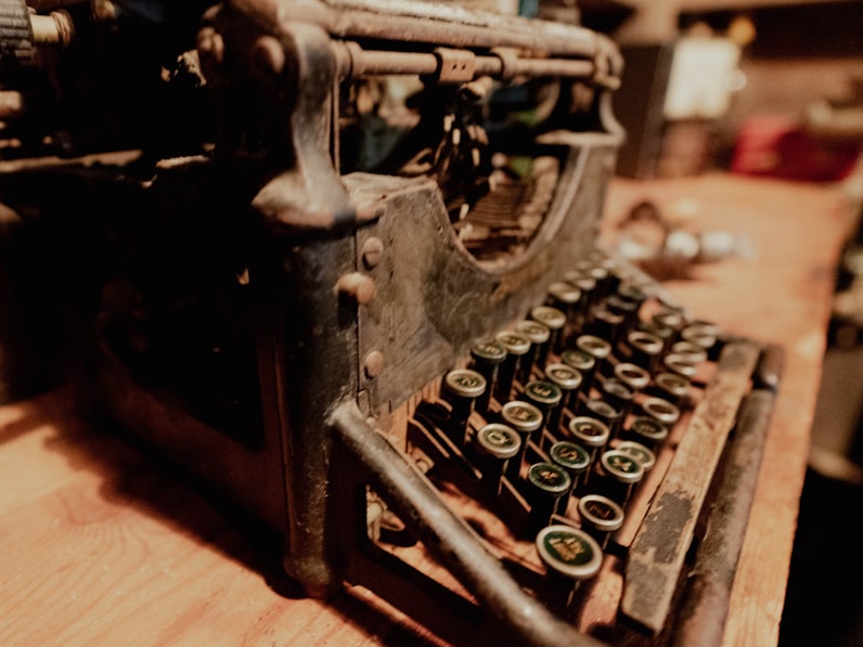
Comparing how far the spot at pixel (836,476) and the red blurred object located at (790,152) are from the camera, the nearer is the spot at pixel (836,476).
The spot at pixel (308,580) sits 220 mm from the camera.
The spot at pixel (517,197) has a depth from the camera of 347 mm.
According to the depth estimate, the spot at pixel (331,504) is 214 mm from the camera.
